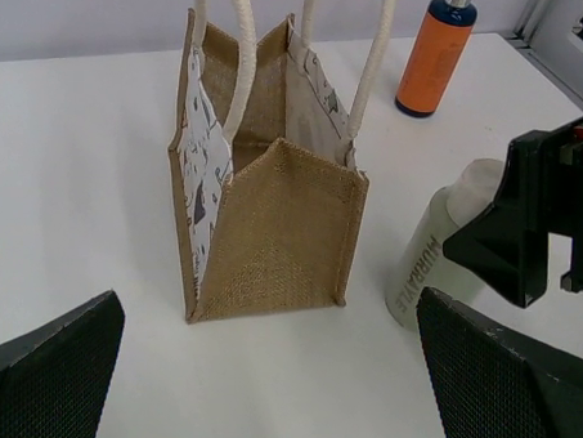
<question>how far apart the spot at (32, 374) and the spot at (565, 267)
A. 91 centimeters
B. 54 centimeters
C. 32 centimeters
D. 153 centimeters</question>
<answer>B. 54 centimeters</answer>
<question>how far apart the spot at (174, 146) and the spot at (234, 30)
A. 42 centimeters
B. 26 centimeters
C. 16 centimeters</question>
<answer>B. 26 centimeters</answer>
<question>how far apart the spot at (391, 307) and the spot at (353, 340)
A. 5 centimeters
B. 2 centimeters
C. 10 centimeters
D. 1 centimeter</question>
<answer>A. 5 centimeters</answer>
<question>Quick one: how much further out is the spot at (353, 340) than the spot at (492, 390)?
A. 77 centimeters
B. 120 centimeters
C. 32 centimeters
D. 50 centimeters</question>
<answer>C. 32 centimeters</answer>
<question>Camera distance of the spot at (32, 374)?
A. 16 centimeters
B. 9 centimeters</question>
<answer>B. 9 centimeters</answer>
